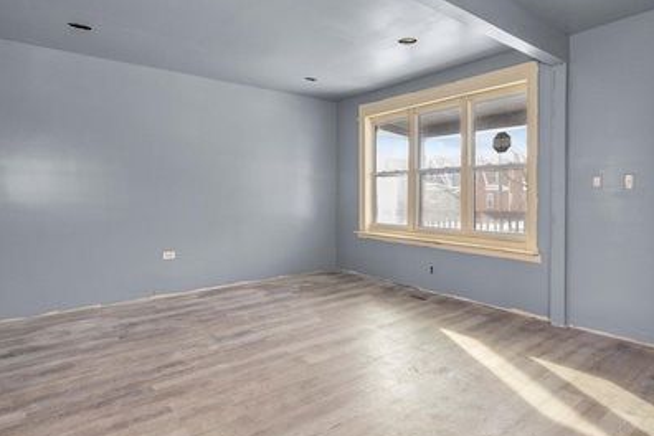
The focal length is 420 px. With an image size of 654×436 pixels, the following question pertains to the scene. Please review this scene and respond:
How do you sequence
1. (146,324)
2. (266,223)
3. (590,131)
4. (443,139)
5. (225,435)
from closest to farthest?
(225,435) < (590,131) < (146,324) < (443,139) < (266,223)

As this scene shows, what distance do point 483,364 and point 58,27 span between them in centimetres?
460

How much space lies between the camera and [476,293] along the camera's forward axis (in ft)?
14.9

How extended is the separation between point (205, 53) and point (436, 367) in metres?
3.86

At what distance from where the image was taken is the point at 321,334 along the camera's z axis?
374cm

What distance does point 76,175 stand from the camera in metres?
4.92

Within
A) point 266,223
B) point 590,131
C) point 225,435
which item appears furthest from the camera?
point 266,223

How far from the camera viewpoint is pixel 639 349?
9.90ft

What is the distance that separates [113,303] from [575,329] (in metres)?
4.86

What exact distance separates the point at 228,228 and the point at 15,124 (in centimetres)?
238

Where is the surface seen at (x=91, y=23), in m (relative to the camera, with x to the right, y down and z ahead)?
(-2.00, -1.70, 3.96)

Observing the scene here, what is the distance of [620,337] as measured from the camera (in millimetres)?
3247

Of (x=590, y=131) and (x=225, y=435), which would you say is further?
(x=590, y=131)

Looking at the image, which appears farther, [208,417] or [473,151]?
[473,151]

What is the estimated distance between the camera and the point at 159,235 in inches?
212

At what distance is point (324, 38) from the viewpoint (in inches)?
155

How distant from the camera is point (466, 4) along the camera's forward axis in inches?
103

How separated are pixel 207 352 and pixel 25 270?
2.43 meters

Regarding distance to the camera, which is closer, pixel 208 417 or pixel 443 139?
pixel 208 417

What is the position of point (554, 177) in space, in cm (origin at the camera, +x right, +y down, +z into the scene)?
(218, -39, 367)

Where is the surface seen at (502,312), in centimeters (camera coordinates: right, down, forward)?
(186, 99, 413)

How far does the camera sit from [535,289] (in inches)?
154

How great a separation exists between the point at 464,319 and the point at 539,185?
1527 millimetres
